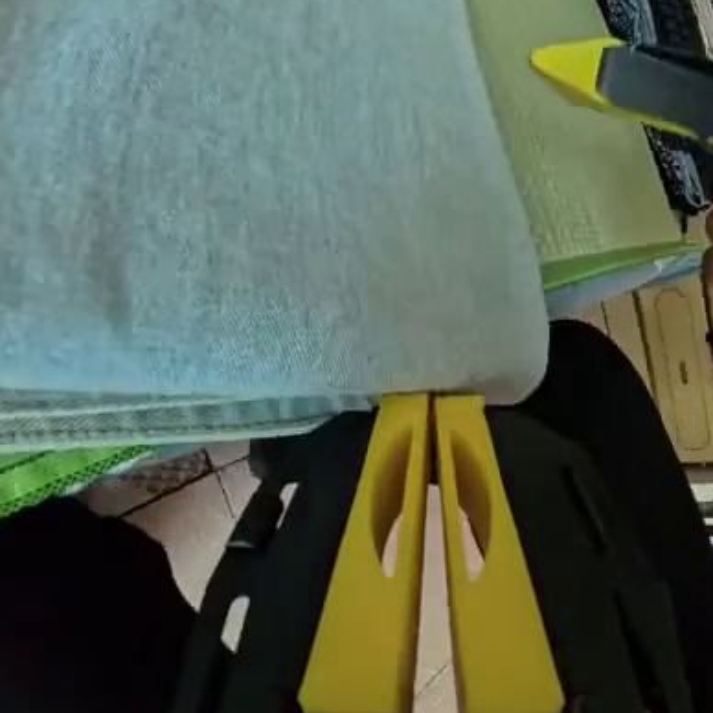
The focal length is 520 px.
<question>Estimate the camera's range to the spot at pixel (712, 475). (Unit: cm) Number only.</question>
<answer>200.8</answer>
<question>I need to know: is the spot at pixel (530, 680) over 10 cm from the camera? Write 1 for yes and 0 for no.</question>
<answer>0</answer>
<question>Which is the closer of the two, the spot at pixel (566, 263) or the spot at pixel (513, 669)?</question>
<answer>spot at pixel (513, 669)</answer>
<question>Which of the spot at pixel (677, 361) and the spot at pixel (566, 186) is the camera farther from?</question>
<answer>spot at pixel (677, 361)</answer>
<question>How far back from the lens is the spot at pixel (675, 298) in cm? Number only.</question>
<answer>196.9</answer>
